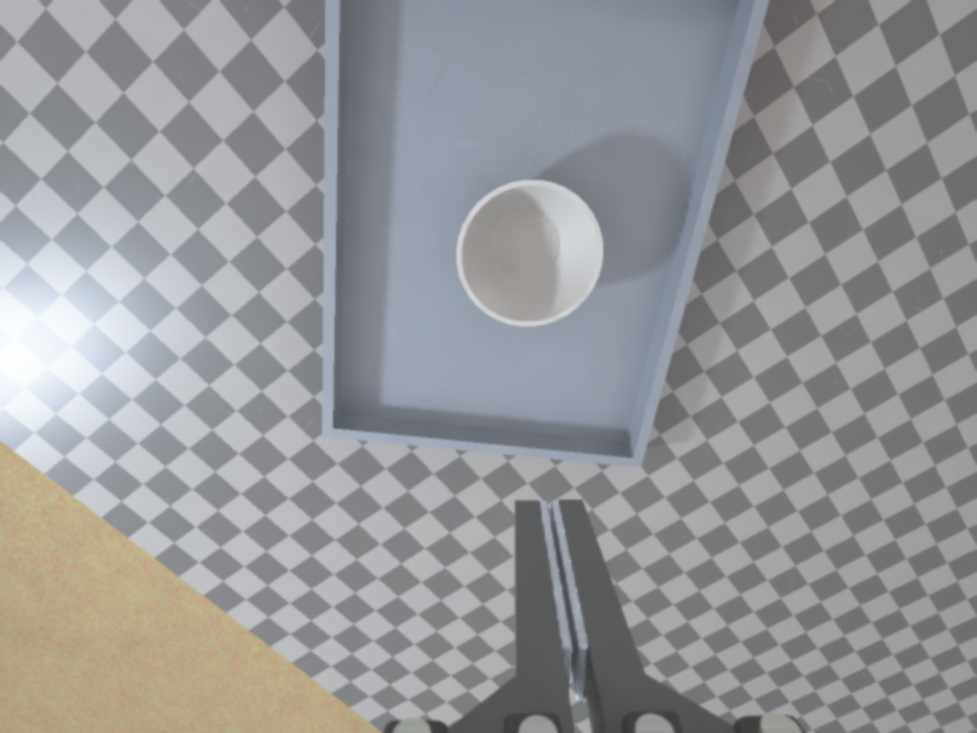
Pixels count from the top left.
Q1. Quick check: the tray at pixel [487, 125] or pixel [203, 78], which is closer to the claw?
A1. The jaws are nearer to one of the tray and pixel [203, 78], namely the tray.

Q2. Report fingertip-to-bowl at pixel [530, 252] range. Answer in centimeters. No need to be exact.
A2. Right now, the bowl is 28 cm from the gripper tips.

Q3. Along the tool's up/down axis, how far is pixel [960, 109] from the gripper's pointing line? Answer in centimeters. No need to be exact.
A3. From the hand camera's perspective, pixel [960, 109] is offset from the gripper centerline by 10 cm up.

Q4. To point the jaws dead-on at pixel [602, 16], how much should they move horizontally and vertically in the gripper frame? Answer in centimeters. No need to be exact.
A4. You point straight at pixel [602, 16] after moving 5 cm to the right and 15 cm up.

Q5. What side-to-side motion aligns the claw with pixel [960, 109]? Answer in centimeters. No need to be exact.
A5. The left/right gap between the gripper fingers and pixel [960, 109] measures 28 cm to the right.

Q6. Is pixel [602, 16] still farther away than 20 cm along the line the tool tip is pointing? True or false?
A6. true

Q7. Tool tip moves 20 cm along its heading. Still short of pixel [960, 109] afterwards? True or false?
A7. true

